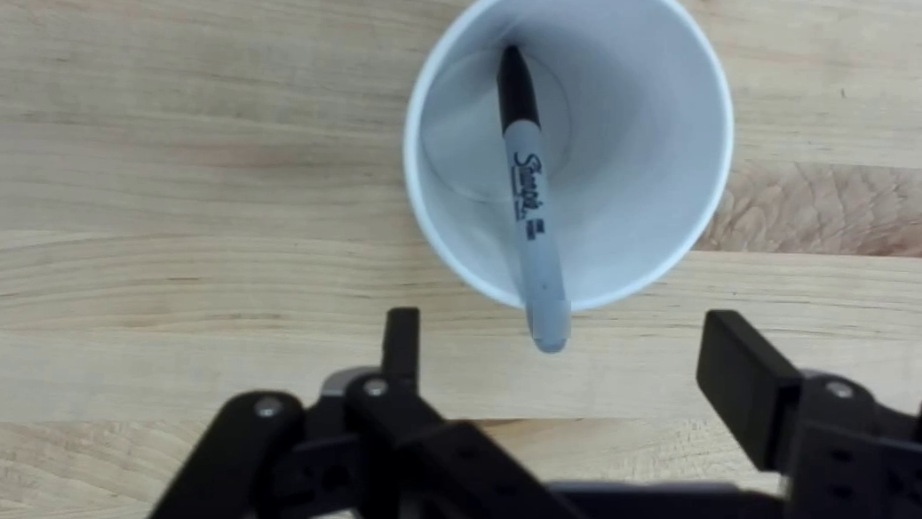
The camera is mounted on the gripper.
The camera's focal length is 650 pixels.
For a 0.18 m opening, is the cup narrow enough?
yes

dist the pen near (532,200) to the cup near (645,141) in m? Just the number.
0.049

